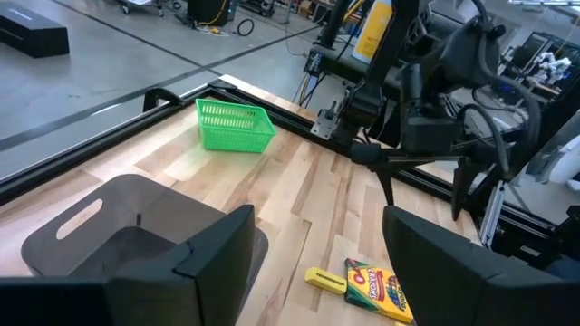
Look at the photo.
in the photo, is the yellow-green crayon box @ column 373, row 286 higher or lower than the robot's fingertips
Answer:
lower
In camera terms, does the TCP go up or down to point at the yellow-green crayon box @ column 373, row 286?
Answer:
down
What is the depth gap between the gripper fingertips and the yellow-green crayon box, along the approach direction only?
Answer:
24.0 cm
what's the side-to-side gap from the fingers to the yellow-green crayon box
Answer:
right by 10.6 cm
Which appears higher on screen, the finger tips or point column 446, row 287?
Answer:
the finger tips
